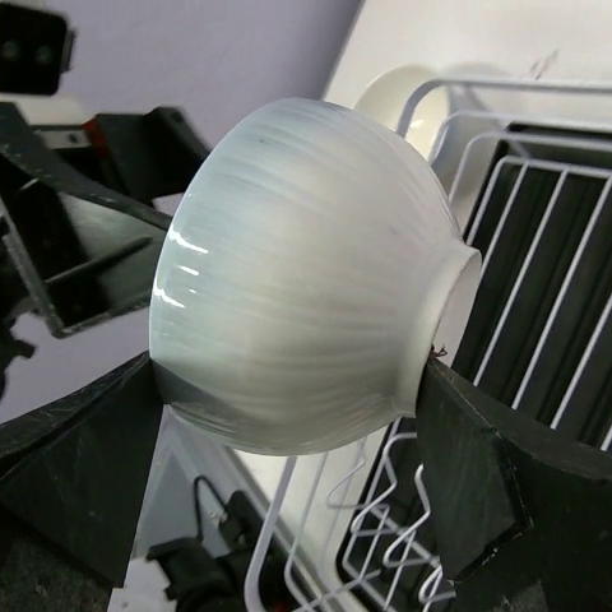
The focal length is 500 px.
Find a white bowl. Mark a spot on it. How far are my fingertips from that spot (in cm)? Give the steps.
Where the fingertips would meet: pixel (287, 366), depth ~ 14.9 cm
White bowl: pixel (316, 264), depth ~ 11.7 cm
Forward = object depth - fingertip depth = 11.7 - 14.9 = -3.2 cm
Right of the fingertips ~ 0.8 cm
Down from the fingertips ~ -2.8 cm
Distance = sqrt(forward**2 + right**2 + down**2) = sqrt((-3.2)**2 + 0.8**2 + (-2.8)**2) = 4.3 cm
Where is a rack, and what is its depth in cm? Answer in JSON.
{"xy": [583, 216], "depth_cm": 32.8}
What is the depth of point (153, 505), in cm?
80.0
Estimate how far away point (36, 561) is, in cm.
7.9
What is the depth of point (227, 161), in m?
0.124
